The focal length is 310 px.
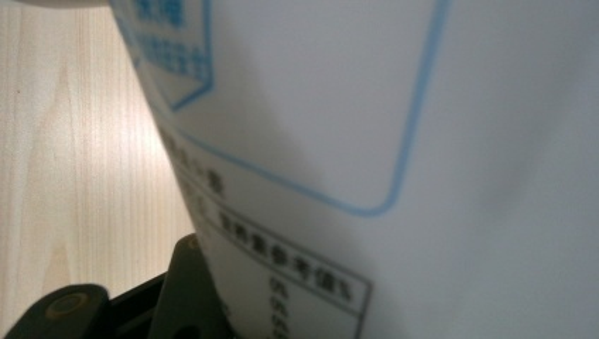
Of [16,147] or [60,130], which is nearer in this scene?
[16,147]

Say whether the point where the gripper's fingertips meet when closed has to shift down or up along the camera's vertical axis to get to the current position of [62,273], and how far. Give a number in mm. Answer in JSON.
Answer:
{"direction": "down", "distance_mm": 44}

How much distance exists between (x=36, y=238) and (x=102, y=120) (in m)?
0.07

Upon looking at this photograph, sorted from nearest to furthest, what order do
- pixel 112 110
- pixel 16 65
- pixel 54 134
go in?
pixel 16 65 < pixel 54 134 < pixel 112 110

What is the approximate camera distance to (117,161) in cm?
19.3

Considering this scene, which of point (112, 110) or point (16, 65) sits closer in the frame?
point (16, 65)

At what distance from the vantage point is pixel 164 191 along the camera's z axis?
259 millimetres

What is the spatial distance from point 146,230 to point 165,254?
0.04 meters

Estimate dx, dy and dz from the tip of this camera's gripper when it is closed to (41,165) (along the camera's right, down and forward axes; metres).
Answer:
(-0.125, -0.010, 0.025)

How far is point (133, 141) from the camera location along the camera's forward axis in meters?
0.21

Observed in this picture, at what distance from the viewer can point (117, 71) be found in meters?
0.19

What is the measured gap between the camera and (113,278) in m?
0.20

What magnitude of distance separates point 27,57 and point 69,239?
89mm

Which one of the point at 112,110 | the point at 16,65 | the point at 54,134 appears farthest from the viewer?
the point at 112,110

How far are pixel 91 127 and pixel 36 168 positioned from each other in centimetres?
4.0

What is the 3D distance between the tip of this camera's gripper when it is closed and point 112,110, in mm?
148

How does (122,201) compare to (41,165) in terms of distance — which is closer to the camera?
(41,165)

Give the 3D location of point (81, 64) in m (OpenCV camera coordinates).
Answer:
(-0.112, -0.055, 0.156)

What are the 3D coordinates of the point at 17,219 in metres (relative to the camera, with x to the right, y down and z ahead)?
(-0.118, 0.021, 0.129)

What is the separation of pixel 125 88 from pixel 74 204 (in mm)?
79

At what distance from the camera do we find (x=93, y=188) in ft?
0.57

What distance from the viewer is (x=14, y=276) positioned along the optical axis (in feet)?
0.42

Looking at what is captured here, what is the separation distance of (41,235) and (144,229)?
9.3cm

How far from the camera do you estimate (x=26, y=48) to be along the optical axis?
0.416 feet

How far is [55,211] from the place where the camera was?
0.486ft

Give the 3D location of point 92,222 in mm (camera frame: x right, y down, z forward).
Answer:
(-118, 30, 174)
